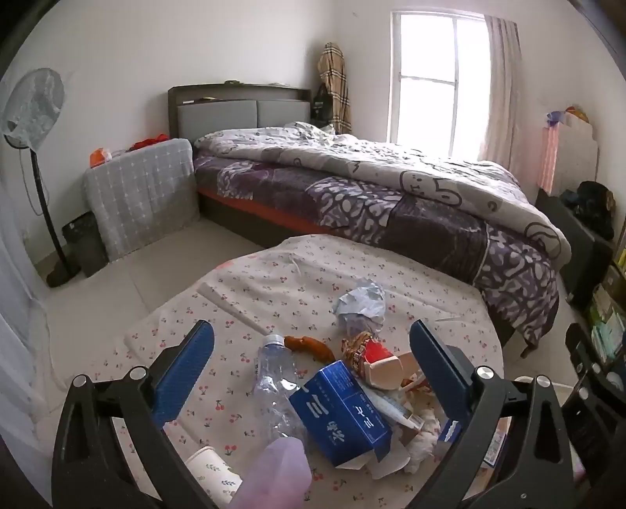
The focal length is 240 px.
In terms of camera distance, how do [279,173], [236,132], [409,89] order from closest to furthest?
[279,173] < [236,132] < [409,89]

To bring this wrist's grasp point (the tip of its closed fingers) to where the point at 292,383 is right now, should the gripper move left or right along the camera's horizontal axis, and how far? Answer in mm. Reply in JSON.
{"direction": "left", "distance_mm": 24}

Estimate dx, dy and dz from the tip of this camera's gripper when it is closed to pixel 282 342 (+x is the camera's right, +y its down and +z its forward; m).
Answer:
(-0.042, 0.085, 0.192)

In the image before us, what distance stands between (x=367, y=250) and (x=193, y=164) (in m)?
1.17

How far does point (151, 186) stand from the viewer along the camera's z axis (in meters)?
1.04

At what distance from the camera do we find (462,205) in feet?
1.97

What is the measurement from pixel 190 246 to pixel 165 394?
1.22 metres

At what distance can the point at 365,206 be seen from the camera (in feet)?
2.18

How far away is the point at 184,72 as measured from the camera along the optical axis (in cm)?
120.8

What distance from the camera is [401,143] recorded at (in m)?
2.42

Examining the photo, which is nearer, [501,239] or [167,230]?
[501,239]

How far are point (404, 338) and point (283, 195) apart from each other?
0.64 m

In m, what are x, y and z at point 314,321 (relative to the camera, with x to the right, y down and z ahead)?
(0.003, 0.111, 0.403)

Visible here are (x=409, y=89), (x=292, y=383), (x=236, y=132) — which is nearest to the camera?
(x=292, y=383)

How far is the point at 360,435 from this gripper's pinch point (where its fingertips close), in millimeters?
163

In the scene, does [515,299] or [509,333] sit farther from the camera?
[509,333]

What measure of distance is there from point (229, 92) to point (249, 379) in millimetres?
1999

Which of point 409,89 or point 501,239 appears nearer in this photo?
point 501,239

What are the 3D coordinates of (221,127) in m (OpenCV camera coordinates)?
(-0.693, -0.975, 1.551)

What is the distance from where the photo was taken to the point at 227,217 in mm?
1220

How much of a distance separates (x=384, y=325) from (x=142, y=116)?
1863mm

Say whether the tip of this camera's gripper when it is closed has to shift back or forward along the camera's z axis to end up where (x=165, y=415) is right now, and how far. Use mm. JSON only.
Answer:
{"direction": "back", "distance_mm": 73}

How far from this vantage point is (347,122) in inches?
100.33

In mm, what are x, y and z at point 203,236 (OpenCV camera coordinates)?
(-597, -111, 1221)

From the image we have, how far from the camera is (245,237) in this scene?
1180 mm

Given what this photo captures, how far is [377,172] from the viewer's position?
0.77 metres

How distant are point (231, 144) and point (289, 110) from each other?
3.324ft
